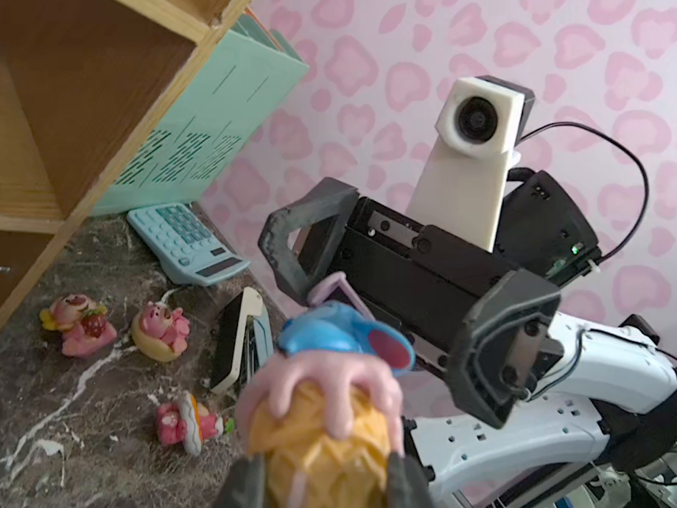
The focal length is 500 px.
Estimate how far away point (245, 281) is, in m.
0.758
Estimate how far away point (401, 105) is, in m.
0.776
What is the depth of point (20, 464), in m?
0.372
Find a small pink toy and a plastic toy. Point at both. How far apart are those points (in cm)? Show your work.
Small pink toy: at (78, 318), depth ~ 45.5 cm
Plastic toy: at (186, 422), depth ~ 45.6 cm
Difference across the image ~ 13.4 cm
Depth difference = 45.6 - 45.5 = 0.1 cm
Distance = sqrt(difference across the image**2 + depth difference**2) = sqrt(13.4**2 + 0.1**2) = 13.4 cm
